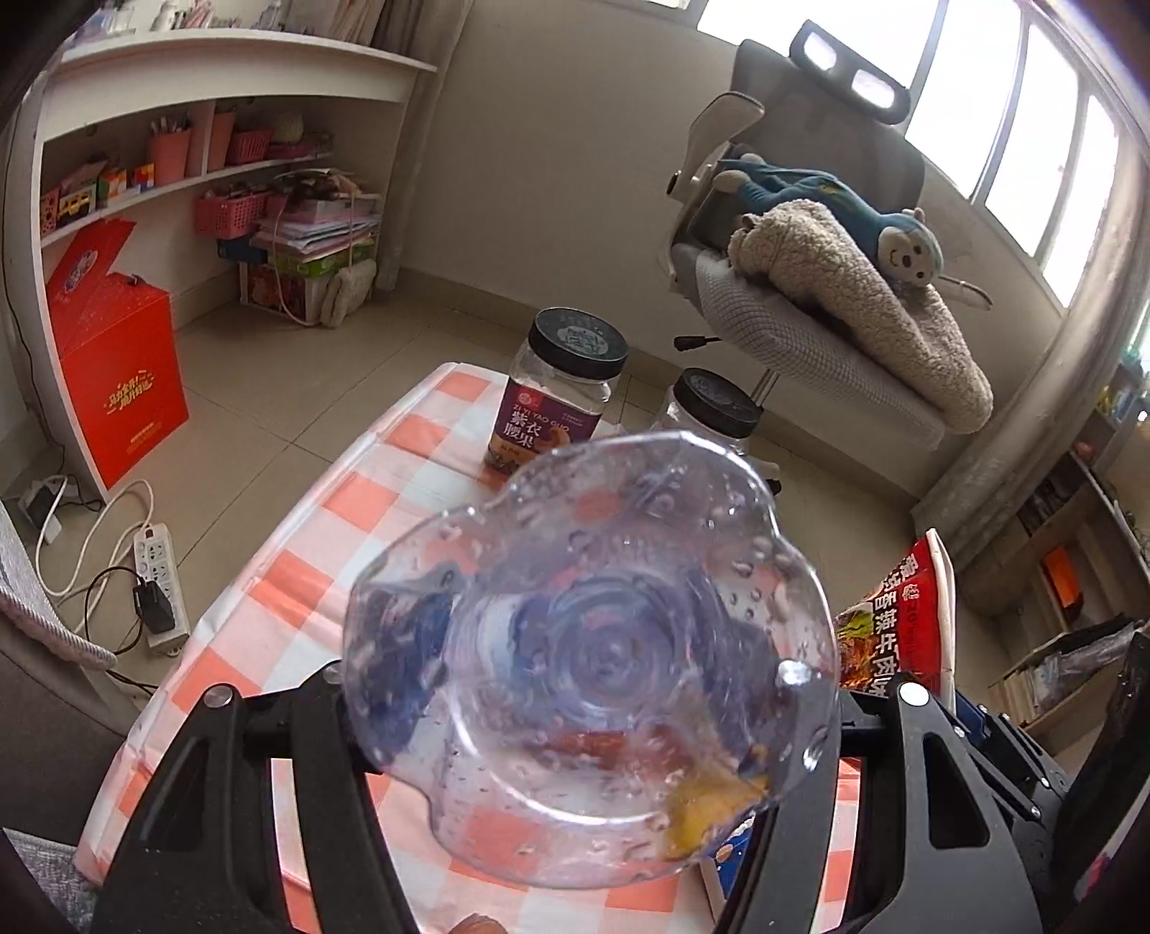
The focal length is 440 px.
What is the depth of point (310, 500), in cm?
36.4
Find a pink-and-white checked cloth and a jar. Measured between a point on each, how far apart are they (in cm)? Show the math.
Pink-and-white checked cloth: pixel (269, 630), depth ≈ 26.7 cm
Jar: pixel (568, 361), depth ≈ 36.9 cm
Gap in the image plane ≈ 31.3 cm
Depth gap = 36.9 − 26.7 = 10.2 cm
Distance = √(gap in the image plane² + depth gap²) = √(31.3² + 10.2²) = 32.9 cm
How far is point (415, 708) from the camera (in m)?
0.064
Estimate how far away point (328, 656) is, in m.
0.274
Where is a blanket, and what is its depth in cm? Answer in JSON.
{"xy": [796, 244], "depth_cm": 40.3}
